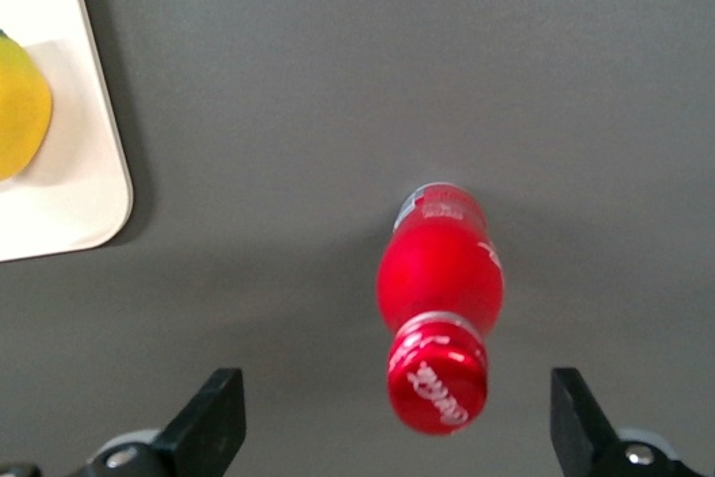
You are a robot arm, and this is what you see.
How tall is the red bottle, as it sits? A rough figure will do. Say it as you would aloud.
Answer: Nineteen centimetres.
